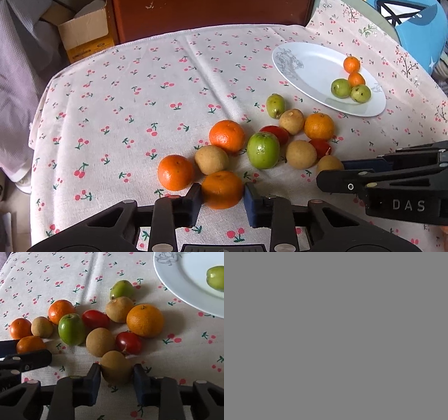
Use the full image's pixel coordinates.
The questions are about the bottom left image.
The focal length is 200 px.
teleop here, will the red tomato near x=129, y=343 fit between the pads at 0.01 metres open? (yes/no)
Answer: No
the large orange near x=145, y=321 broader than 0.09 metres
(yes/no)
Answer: No
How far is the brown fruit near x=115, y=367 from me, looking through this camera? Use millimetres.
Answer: That's 137 millimetres.
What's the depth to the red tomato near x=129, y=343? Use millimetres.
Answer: The red tomato near x=129, y=343 sits about 174 millimetres away.
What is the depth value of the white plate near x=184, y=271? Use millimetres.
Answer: Close to 225 millimetres.
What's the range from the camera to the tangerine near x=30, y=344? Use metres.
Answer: Estimated at 0.191 metres.
